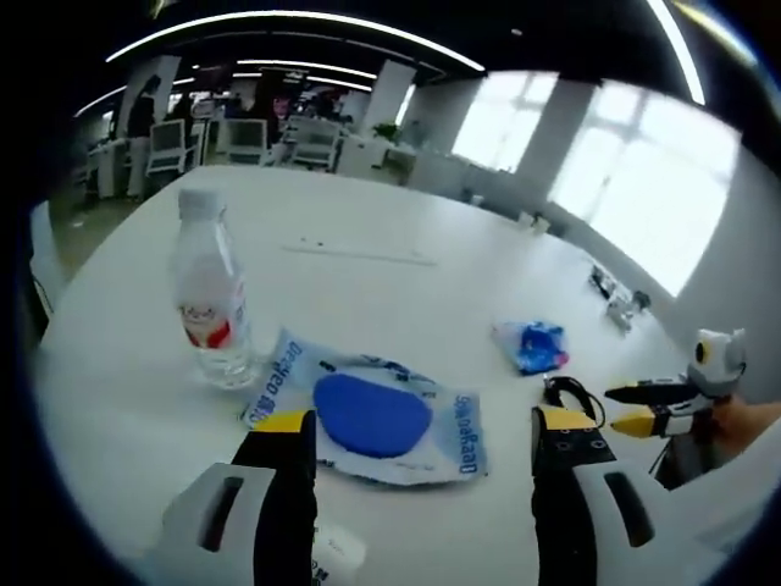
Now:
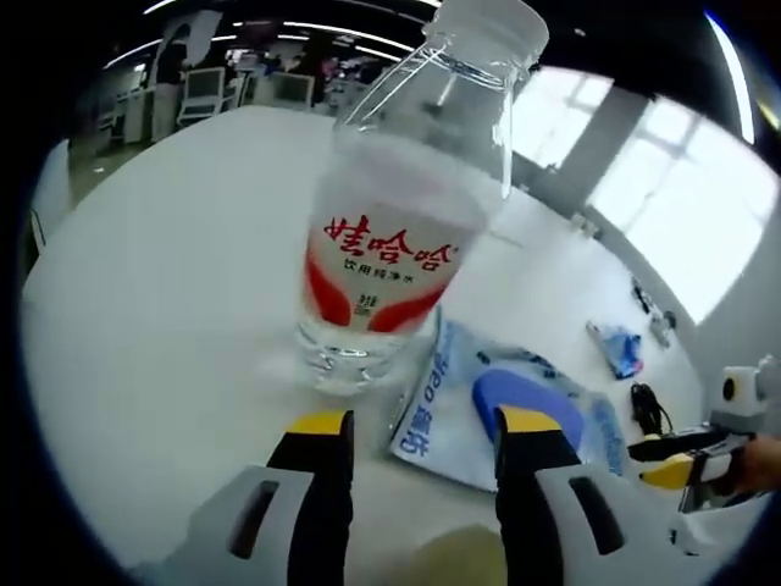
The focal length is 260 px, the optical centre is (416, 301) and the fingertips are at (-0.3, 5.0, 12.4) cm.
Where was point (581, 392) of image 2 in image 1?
[439, 391]
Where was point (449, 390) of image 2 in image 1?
[292, 389]
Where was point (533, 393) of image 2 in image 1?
[379, 394]
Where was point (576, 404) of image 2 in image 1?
[429, 403]
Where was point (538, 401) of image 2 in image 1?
[383, 400]
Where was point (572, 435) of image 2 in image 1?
[414, 432]
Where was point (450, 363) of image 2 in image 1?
[292, 370]
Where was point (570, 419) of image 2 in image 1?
[417, 417]
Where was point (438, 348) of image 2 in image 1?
[277, 359]
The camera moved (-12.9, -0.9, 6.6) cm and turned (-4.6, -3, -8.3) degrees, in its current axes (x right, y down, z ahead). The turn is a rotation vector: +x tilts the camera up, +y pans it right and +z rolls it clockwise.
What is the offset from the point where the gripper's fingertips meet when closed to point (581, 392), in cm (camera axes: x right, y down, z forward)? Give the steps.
In image 1: (439, 391)
Lens distortion: too large to triangulate
Estimated depth ≈ 20.1 cm
Right of the camera ≈ 15.8 cm
Down from the camera ≈ 8.7 cm
Offset = (right, down, depth) − fingertips = (15.8, 8.7, 20.1) − (-0.3, 5.0, 12.4) = (16.1, 3.7, 7.7) cm
Between the fingers? no
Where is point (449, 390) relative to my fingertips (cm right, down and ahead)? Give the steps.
In image 1: (292, 389)
Lens distortion: too large to triangulate
Estimated depth ≈ 14.9 cm
Right of the camera ≈ 2.0 cm
Down from the camera ≈ 5.3 cm
Offset = (right, down, depth) − fingertips = (2.0, 5.3, 14.9) − (-0.3, 5.0, 12.4) = (2.3, 0.3, 2.5) cm
Between the fingers? no
